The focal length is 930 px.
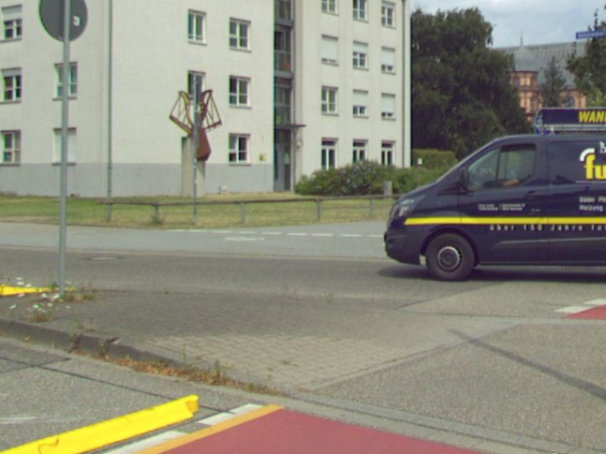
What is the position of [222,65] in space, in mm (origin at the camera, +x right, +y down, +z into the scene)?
(-3714, -7460, 44310)

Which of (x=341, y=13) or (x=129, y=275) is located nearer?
(x=129, y=275)

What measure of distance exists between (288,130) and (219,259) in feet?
104

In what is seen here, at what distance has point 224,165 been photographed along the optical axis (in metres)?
44.6

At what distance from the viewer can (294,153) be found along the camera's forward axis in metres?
49.3

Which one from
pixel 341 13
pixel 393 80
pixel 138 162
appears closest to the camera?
pixel 138 162

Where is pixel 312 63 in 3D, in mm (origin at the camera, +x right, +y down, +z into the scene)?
(559, -8471, 49473)

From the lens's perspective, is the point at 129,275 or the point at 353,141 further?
the point at 353,141

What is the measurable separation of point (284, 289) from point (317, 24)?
3950 centimetres

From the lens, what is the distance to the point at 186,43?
42546mm

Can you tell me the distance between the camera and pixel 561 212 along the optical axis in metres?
11.7

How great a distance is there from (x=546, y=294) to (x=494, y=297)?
0.76m

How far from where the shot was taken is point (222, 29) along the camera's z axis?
44.2 metres

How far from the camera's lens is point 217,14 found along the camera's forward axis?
43.9 meters

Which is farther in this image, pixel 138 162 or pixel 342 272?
pixel 138 162

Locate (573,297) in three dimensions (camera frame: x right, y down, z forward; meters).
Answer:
(3.13, 0.79, 10.61)

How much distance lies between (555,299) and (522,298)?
40 cm

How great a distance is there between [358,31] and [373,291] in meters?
42.8

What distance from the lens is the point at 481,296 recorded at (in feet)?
35.1

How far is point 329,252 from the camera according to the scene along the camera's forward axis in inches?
693

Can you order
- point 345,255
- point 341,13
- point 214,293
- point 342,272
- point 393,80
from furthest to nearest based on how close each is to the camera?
1. point 393,80
2. point 341,13
3. point 345,255
4. point 342,272
5. point 214,293

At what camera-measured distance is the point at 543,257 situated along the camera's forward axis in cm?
1175

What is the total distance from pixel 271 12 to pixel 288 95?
460cm
